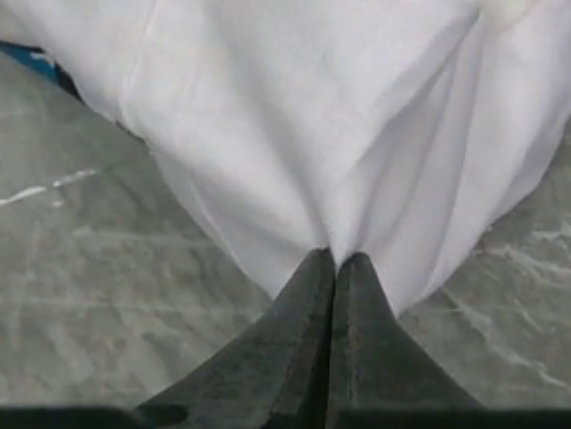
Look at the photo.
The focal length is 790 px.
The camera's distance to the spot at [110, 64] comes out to 17.8 centimeters.
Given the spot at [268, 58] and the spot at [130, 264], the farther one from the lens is the spot at [130, 264].
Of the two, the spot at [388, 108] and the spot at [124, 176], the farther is the spot at [124, 176].
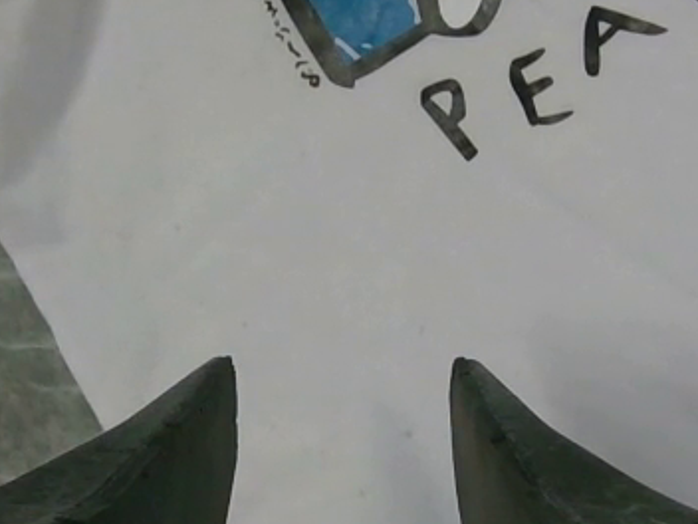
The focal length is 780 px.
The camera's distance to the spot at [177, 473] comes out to 10.4 centimeters.
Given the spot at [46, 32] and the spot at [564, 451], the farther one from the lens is the spot at [46, 32].
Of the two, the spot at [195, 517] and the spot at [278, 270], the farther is the spot at [278, 270].
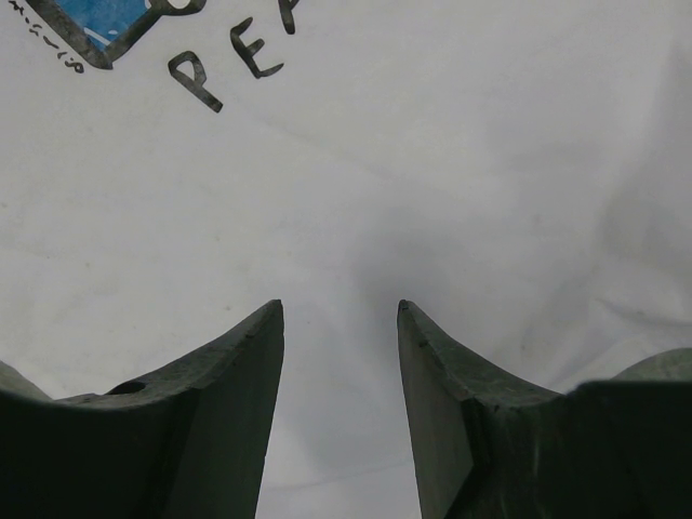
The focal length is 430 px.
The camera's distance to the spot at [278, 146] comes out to 20.1 centimeters.
